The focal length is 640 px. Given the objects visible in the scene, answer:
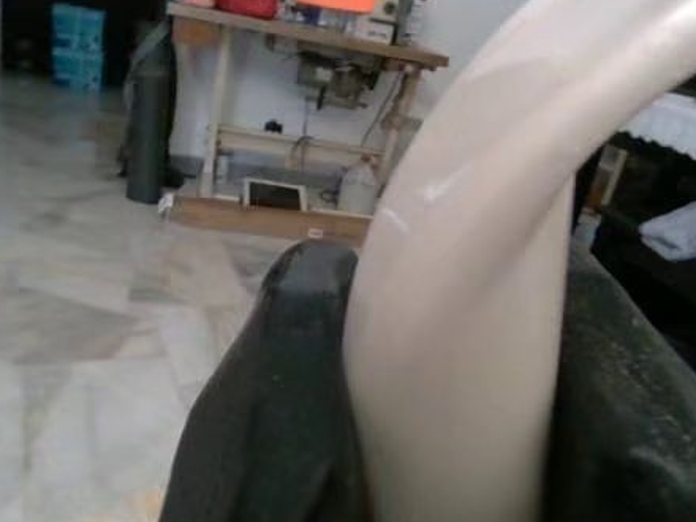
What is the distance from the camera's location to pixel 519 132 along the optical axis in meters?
0.09

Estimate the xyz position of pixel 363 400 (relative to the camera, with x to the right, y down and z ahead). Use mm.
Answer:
(1, 14, 64)

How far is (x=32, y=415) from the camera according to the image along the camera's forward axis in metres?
1.21

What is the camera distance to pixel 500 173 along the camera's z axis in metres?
0.09

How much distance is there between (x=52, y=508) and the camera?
102.6 centimetres

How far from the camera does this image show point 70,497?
3.456 feet

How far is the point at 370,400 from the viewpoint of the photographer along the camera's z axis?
0.06 m

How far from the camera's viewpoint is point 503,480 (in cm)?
6.3

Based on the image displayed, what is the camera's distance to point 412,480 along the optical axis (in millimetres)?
63

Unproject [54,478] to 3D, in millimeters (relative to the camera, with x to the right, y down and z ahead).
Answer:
(-505, 374, 1083)

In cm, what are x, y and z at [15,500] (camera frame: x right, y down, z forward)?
(-54.2, 39.0, 102.3)

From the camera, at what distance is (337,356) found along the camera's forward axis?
0.221ft
